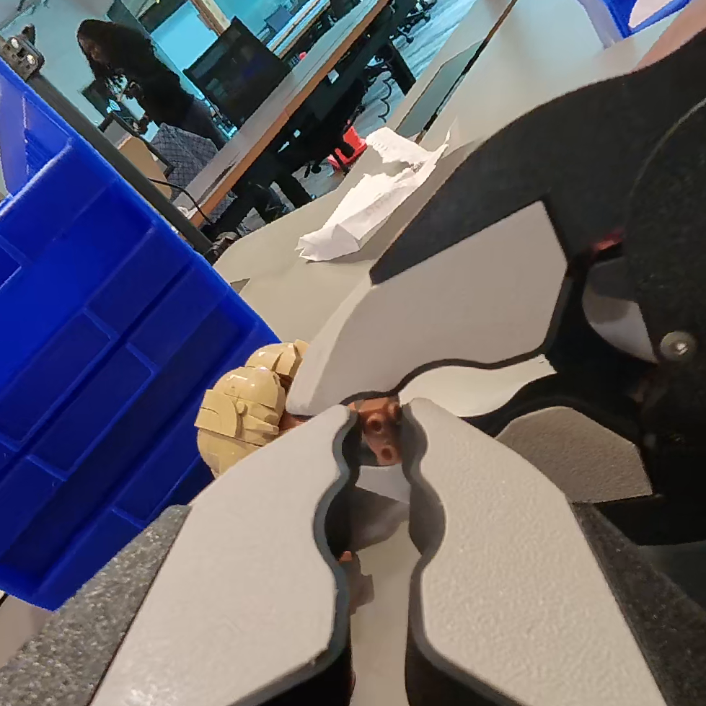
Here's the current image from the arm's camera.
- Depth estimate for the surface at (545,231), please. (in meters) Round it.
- About 0.11 m.
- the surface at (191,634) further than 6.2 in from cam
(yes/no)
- no
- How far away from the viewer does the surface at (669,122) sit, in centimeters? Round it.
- 10 cm or so.
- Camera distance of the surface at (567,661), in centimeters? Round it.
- About 6 cm from the camera.
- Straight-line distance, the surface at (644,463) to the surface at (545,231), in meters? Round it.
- approx 0.05 m
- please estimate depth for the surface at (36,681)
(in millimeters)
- Looks like 63 mm.
